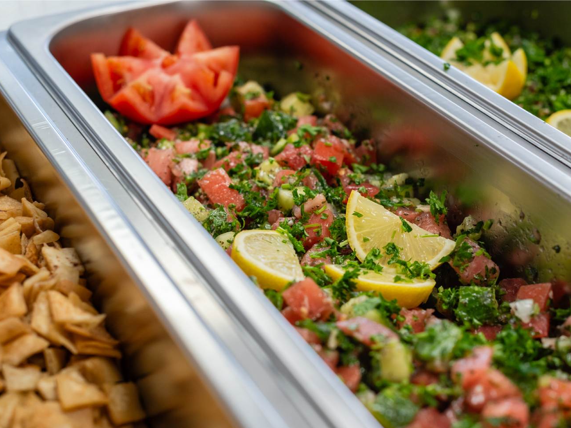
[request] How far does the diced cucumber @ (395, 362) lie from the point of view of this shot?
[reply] about 33.3 cm
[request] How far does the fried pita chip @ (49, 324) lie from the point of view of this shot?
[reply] about 33.6 cm
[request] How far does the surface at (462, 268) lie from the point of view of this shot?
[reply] about 40.0 cm
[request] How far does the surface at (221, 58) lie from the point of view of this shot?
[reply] about 51.7 cm
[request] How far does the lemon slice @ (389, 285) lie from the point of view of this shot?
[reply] about 37.3 cm
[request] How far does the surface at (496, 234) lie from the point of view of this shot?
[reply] about 41.0 cm
